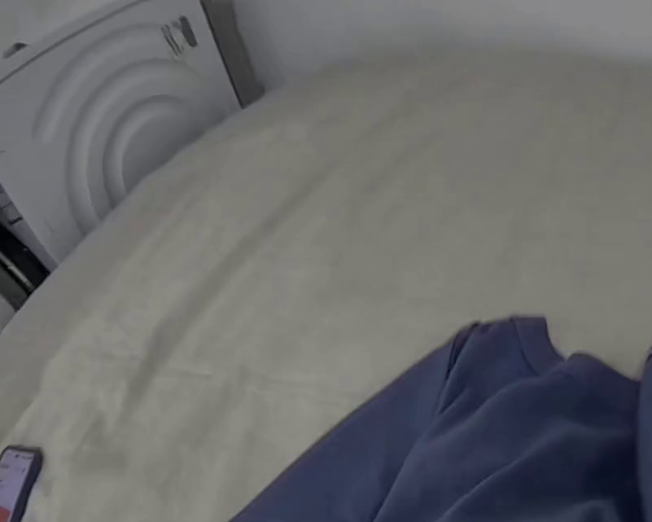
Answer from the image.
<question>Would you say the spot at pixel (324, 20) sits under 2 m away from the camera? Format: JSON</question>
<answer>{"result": true}</answer>
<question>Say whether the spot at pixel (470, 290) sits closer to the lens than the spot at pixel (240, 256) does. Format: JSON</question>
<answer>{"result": true}</answer>
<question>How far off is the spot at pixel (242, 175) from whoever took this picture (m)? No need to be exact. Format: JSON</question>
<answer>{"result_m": 0.55}</answer>
